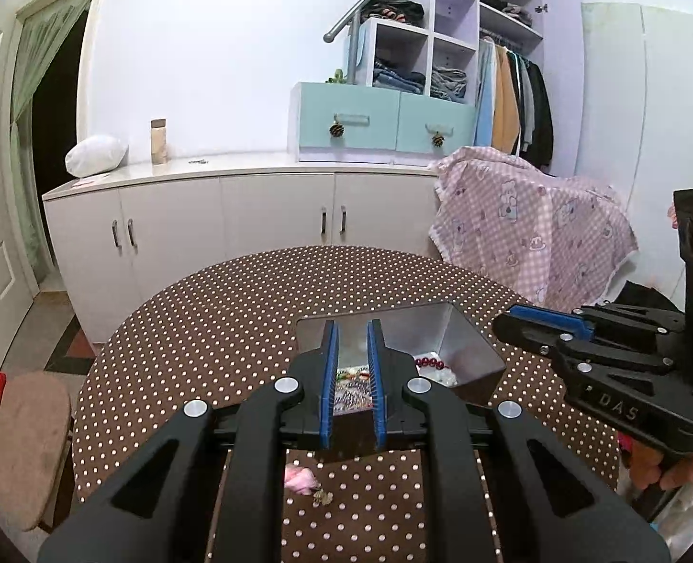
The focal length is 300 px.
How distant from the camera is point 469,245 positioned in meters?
1.02

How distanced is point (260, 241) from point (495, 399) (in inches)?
34.97

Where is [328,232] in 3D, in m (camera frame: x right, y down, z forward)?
(-0.065, -0.170, 1.027)

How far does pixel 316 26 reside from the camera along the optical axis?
98.0cm

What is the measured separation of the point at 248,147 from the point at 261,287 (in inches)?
42.94

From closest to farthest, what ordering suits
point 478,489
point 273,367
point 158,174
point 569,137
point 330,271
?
point 478,489 < point 273,367 < point 330,271 < point 158,174 < point 569,137

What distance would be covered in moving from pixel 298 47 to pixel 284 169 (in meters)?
0.71

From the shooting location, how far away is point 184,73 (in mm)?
935

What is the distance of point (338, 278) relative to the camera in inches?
16.47

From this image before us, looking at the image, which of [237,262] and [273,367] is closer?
[273,367]

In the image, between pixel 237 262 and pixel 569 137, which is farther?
pixel 569 137

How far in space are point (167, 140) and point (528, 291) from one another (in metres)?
1.56

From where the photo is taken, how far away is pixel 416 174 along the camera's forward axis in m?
1.01

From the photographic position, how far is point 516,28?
885 mm

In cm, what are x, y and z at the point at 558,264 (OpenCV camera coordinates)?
(68.2, -4.0, 77.7)

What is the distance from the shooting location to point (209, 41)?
0.89 metres

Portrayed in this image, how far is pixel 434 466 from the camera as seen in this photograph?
0.170 feet

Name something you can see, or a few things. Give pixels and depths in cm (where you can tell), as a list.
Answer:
- red bead string (430, 363)
- pink soft-looking trinket (299, 479): 16.8 cm
- metal box (475, 343): 22.5 cm
- dotted brown tablecloth (198, 343): 28.0 cm
